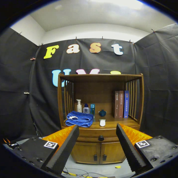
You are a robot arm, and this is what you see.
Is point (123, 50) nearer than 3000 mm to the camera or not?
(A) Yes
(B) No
A
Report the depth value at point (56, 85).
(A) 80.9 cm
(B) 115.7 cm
B
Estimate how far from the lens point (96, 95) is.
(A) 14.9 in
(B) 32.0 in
B
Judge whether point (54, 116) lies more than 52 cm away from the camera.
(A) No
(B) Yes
B
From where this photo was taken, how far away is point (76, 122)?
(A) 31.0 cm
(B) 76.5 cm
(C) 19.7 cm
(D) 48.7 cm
D
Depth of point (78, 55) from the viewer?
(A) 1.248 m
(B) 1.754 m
A
